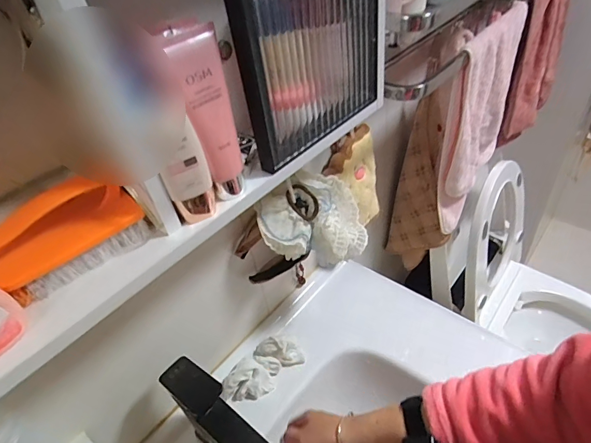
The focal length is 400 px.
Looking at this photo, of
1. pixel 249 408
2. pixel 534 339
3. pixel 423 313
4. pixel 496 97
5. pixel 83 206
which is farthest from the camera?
pixel 534 339

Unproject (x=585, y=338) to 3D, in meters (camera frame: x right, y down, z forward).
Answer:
(0.264, 0.107, 0.349)

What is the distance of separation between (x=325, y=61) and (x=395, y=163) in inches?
24.71

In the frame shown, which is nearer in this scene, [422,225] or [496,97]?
[496,97]

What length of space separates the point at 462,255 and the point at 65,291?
3.715 ft

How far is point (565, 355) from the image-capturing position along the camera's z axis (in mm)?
357

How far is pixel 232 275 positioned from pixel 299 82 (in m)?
0.33

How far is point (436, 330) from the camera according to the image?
2.288 feet

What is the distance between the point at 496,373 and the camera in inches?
15.65

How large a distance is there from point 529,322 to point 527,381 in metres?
1.00

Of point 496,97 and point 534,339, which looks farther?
point 534,339

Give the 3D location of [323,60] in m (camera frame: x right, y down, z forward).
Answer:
(0.032, -0.179, 0.440)

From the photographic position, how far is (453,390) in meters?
0.42

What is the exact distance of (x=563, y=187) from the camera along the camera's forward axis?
5.782ft

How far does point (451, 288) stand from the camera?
1082 millimetres

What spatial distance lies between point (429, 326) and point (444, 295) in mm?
421

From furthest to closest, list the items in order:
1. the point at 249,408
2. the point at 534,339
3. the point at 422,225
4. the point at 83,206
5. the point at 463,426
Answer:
1. the point at 534,339
2. the point at 422,225
3. the point at 249,408
4. the point at 463,426
5. the point at 83,206

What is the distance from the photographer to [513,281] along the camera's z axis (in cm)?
119.8

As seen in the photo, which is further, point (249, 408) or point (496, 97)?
point (496, 97)

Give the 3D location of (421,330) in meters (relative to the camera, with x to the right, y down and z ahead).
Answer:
(0.229, 0.199, 0.707)

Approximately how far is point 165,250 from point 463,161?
62.0 cm

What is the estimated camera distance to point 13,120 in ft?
1.00

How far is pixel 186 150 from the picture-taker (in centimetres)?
33.2
